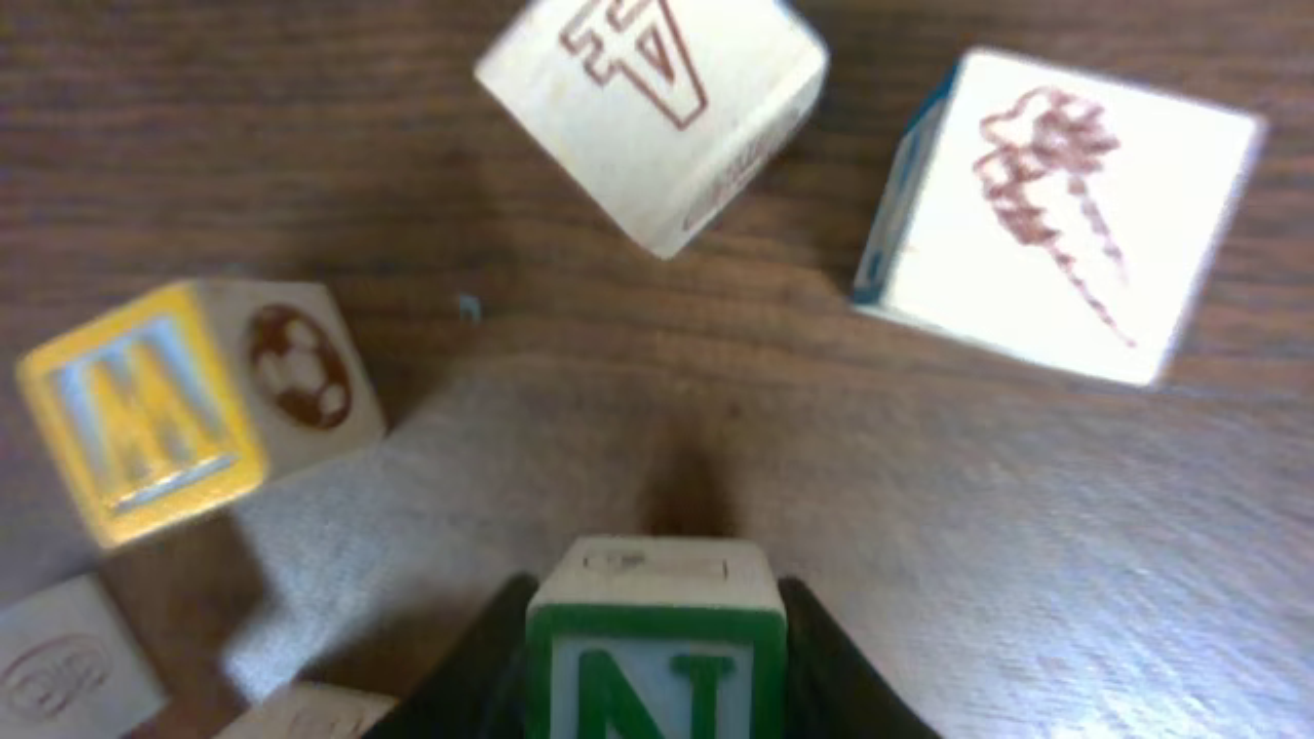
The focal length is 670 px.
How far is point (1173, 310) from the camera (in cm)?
7.2
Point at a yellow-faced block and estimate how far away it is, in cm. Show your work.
Pixel: (198, 393)
Opposite edges: (154, 291), (241, 493)
Apparent size = sqrt((241 - 154)**2 + (493 - 291)**2) = 220 px
Physical size ~ 3.0 cm
Distance = focal length * physical size / apparent size = 670 * 3.0 / 220 = 9.1 cm
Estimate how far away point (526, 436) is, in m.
0.116
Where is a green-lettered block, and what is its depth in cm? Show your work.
Pixel: (653, 623)
Opposite edges: (528, 638), (785, 638)
Apparent size = 785 - 528 = 257 px
Physical size ~ 2.8 cm
Distance = focal length * physical size / apparent size = 670 * 2.8 / 257 = 7.3 cm
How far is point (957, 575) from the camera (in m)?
0.107
